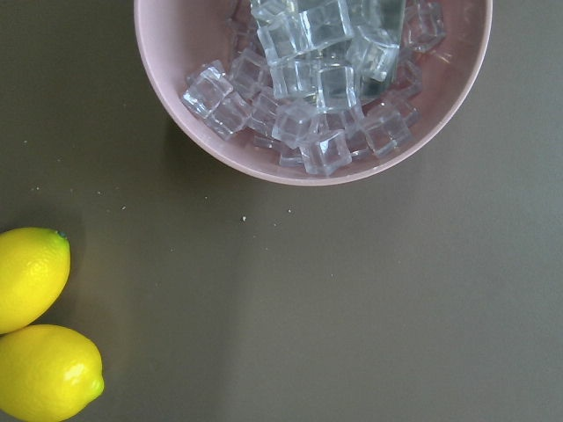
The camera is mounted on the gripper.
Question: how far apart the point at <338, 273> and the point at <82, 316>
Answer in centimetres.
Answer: roughly 21.5 cm

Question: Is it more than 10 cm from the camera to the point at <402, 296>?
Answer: yes

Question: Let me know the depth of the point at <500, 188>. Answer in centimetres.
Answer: roughly 32.1 cm

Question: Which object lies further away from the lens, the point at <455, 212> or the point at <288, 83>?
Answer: the point at <455, 212>

